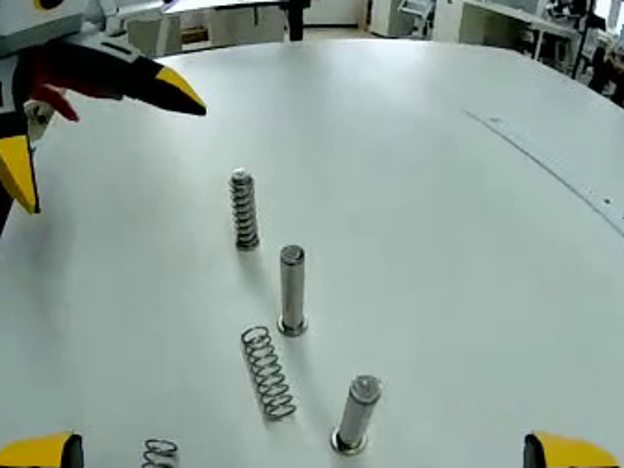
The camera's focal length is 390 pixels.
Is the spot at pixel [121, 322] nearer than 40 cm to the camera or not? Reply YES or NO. YES.
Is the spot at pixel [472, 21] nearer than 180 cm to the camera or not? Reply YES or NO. NO.
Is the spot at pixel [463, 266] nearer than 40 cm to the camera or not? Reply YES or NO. YES.
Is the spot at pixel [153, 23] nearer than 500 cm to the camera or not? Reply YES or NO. YES.
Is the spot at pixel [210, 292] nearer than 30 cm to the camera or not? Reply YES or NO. YES.
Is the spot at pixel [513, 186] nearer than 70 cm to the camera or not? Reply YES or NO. YES.
